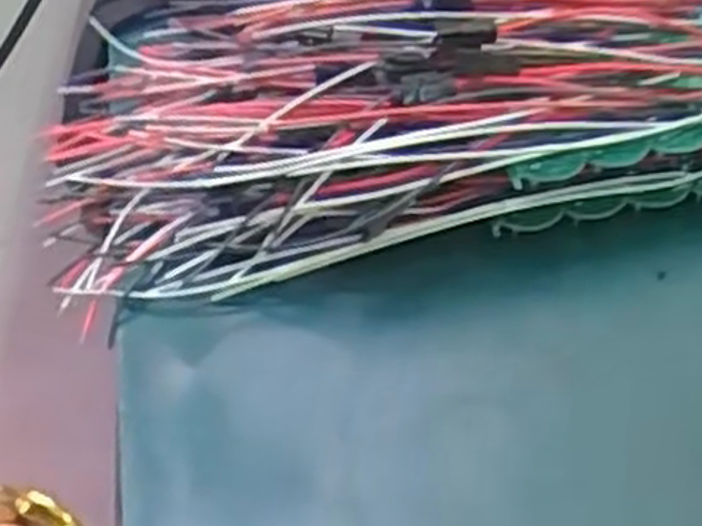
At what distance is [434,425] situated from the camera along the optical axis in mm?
275

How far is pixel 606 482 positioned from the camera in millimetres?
253

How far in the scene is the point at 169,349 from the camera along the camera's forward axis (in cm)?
31.3

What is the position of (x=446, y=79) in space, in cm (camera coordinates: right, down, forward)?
(2.6, -5.1, 30.4)

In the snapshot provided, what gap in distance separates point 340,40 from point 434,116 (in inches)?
2.10

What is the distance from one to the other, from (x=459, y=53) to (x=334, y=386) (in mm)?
100

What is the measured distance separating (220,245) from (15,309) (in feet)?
1.386

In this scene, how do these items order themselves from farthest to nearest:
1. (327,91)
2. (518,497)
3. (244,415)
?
(327,91), (244,415), (518,497)

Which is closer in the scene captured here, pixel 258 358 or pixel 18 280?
pixel 258 358

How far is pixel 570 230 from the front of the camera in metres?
0.315

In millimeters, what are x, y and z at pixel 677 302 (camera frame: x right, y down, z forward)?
(87, 10, 294)

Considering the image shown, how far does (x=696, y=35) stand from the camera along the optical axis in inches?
12.86

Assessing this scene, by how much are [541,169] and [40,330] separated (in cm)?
48.1

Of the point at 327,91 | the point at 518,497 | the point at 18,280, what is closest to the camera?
the point at 518,497

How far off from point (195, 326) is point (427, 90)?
0.094 m

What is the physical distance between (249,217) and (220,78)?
0.201ft

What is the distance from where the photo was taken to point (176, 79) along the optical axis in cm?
36.0

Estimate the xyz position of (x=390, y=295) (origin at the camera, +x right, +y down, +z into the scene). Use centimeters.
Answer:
(1.1, 0.9, 31.2)

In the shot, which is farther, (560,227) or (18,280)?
(18,280)

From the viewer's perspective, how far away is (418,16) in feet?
1.092

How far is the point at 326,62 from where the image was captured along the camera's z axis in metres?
0.335

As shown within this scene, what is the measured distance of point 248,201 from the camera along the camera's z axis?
0.314 m

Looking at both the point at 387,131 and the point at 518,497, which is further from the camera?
the point at 387,131
